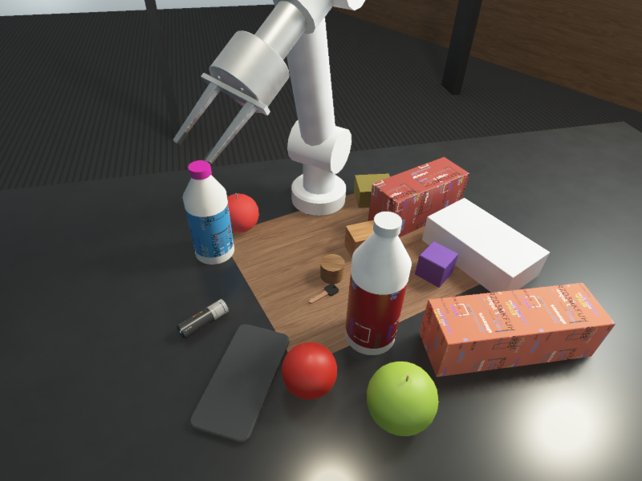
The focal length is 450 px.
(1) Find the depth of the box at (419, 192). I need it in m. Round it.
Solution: 0.73 m
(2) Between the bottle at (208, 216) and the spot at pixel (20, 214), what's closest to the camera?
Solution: The bottle at (208, 216)
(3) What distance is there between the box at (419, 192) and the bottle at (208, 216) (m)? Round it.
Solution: 0.33 m
